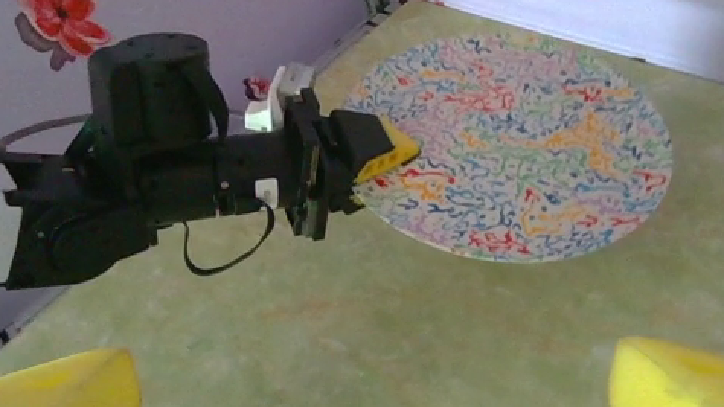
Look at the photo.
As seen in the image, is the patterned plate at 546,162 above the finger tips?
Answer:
yes
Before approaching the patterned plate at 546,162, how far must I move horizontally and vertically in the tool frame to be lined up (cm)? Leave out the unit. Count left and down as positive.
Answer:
(-13.2, 12.4)
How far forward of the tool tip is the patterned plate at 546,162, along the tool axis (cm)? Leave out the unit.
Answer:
31.7
